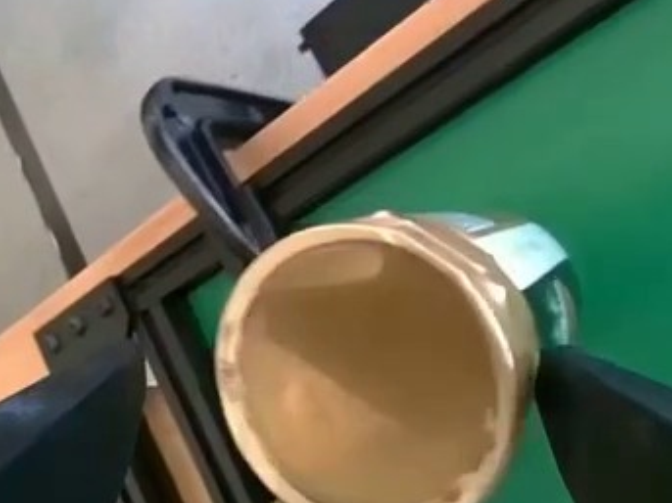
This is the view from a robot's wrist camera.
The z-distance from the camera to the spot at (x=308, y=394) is 121 mm.
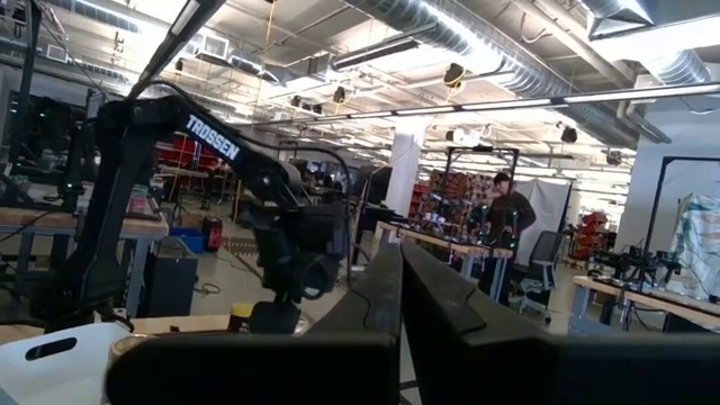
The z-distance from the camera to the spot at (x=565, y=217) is 4457 mm.
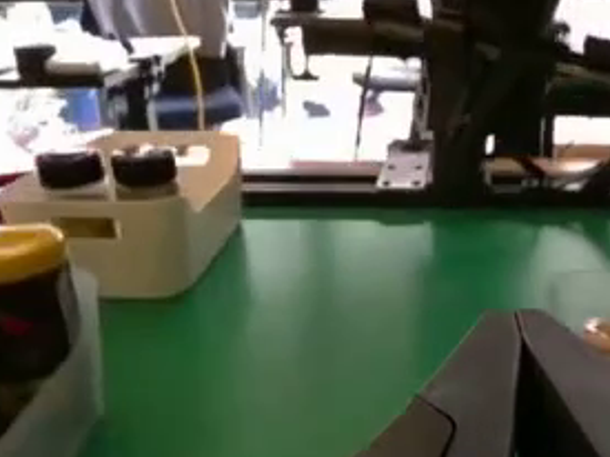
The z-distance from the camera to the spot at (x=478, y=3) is 452 mm.
